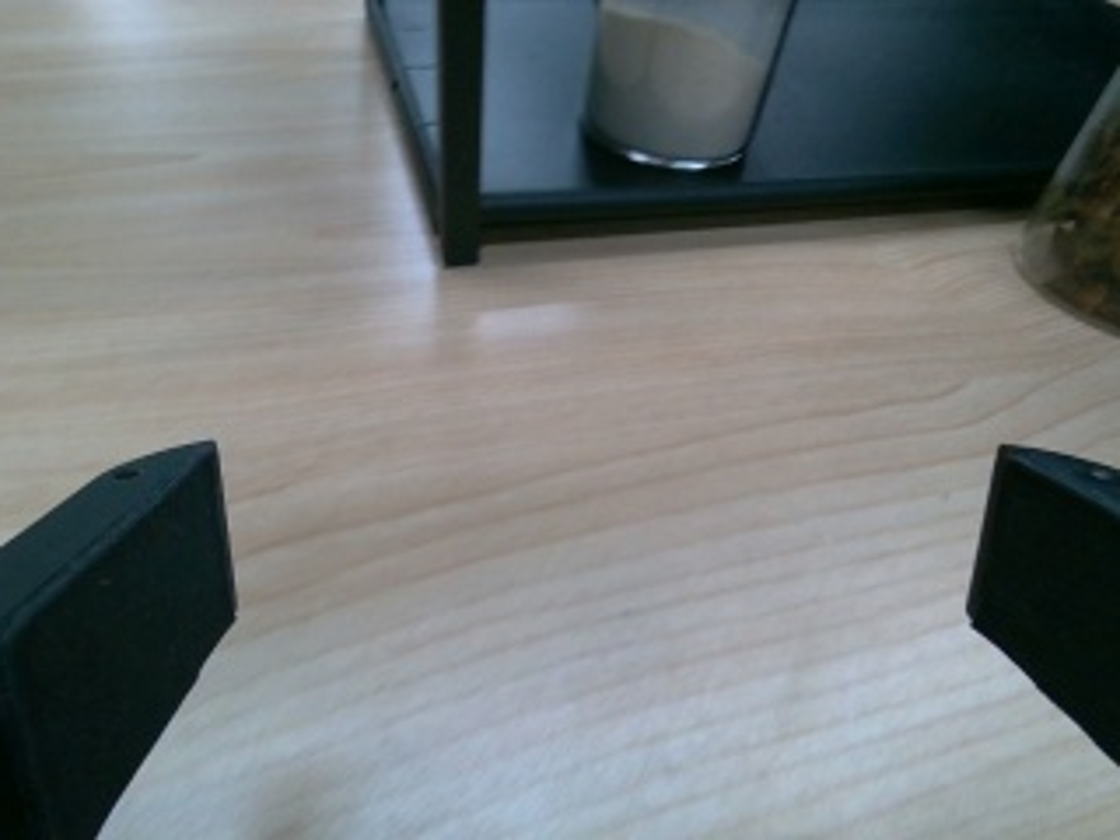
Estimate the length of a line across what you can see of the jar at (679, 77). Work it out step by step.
Real size ≈ 5.3 cm
Opposite edges: (591, 65), (765, 89)
Apparent size = √((765 − 591)² + (89 − 65)²) = 176 px
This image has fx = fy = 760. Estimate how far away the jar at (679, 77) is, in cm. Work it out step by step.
Depth = focal length × real size ÷ apparent size = 760 × 5.3 ÷ 176 = 22.9 cm
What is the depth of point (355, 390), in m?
0.173
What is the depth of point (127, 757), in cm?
7.0
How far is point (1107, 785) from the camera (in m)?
0.121
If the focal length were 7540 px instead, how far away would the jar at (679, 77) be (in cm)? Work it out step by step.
Depth = focal length × real size ÷ apparent size = 7540 × 5.3 ÷ 176 = 227.1 cm
